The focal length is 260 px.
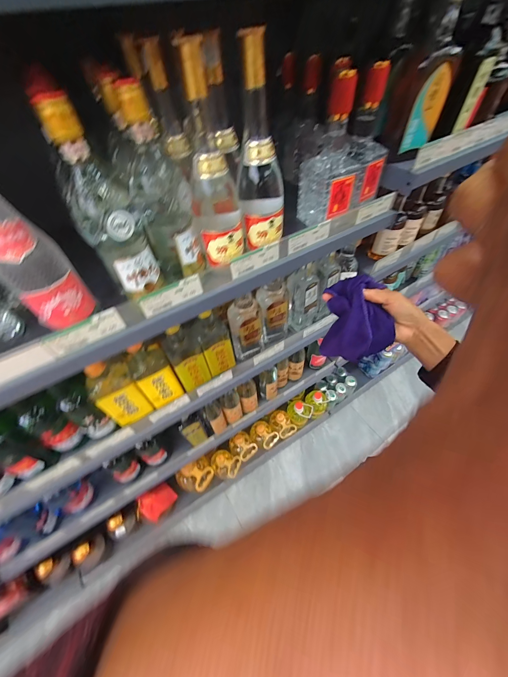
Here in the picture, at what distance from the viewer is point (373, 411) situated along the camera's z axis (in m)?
1.505

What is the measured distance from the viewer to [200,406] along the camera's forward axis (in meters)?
0.665

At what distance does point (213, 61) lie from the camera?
0.342m

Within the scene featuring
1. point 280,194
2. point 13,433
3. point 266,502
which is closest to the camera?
point 280,194

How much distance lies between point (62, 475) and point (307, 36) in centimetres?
118.2

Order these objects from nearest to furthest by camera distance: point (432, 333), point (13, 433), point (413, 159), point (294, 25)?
point (432, 333) < point (13, 433) < point (413, 159) < point (294, 25)

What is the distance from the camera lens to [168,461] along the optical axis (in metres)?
0.839

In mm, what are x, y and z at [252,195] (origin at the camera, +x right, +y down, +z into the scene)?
(-2, -240, 443)

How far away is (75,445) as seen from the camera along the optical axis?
0.563 m

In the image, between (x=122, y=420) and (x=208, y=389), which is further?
(x=208, y=389)

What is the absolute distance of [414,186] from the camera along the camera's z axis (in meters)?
0.533

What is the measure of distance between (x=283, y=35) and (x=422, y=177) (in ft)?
1.730

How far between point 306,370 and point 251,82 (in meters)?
0.850

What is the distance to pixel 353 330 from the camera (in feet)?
1.331

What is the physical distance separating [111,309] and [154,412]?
0.317 m

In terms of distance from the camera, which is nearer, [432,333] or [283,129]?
[432,333]

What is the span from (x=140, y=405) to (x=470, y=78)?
881 millimetres

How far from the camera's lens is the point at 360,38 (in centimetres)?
64.5

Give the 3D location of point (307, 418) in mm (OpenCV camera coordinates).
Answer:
(244, 366, 1196)

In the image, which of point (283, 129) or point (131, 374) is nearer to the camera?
point (131, 374)

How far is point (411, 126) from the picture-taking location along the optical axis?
0.489m

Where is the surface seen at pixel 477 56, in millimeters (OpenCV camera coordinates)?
(378, -477, 445)

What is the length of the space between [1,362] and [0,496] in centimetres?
37.1
